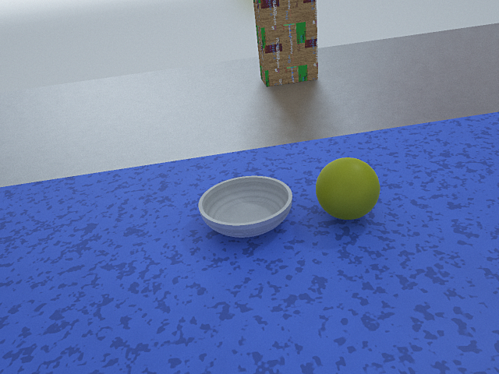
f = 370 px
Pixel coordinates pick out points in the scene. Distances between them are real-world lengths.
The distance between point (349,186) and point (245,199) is 0.118 m.
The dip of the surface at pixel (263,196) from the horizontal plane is 44°.
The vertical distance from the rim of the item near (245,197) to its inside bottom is 0.022 m.
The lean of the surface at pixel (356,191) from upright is 25°.
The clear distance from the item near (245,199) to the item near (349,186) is 0.022 m.
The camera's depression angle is 29°.
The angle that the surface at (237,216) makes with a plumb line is 90°.
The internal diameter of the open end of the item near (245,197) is 0.082 m.
